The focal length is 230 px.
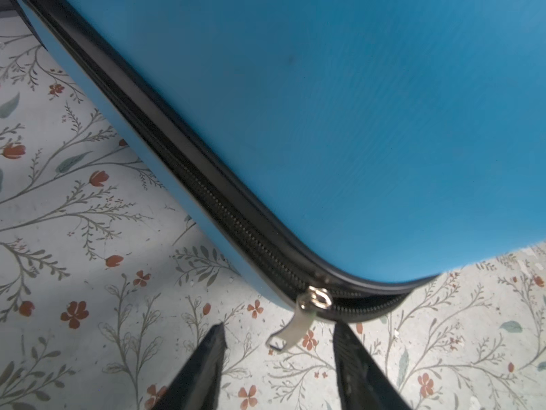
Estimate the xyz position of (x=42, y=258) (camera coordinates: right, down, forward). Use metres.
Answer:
(-0.174, 0.038, 0.178)

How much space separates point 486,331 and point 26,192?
42.8cm

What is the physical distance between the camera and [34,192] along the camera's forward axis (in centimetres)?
19.6

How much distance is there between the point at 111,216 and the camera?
19.9 cm

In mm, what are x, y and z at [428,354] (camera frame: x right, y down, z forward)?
(136, 122, 198)

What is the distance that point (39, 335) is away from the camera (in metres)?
0.16

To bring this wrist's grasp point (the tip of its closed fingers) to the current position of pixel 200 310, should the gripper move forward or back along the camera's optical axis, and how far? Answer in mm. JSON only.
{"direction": "forward", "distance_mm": 88}

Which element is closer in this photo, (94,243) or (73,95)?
(94,243)

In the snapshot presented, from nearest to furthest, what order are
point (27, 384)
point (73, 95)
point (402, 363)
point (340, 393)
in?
1. point (340, 393)
2. point (27, 384)
3. point (402, 363)
4. point (73, 95)

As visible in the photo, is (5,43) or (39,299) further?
(5,43)

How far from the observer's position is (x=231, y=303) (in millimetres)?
187

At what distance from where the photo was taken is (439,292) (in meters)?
0.22

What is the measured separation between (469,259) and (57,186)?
27.8 cm

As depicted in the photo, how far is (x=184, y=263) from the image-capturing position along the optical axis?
194mm

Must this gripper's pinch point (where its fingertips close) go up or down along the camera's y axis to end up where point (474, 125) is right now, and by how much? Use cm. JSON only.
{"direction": "up", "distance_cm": 6.5}

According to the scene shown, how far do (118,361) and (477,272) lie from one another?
1.102 feet

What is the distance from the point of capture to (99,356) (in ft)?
0.53

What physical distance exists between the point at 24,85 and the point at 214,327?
310mm

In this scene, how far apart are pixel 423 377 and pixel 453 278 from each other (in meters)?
0.10

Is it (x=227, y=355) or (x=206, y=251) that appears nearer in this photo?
(x=227, y=355)

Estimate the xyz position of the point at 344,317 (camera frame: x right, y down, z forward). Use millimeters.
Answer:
(30, 44, 95)

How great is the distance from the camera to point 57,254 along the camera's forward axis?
181 mm

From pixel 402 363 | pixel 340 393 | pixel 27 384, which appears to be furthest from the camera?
pixel 402 363

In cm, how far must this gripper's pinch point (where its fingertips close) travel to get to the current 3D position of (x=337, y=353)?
2.4

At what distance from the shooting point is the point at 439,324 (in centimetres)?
21.0

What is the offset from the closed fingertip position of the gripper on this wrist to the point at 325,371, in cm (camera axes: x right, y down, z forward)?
(4.0, 7.1, 8.5)

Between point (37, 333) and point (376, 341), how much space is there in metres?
0.25
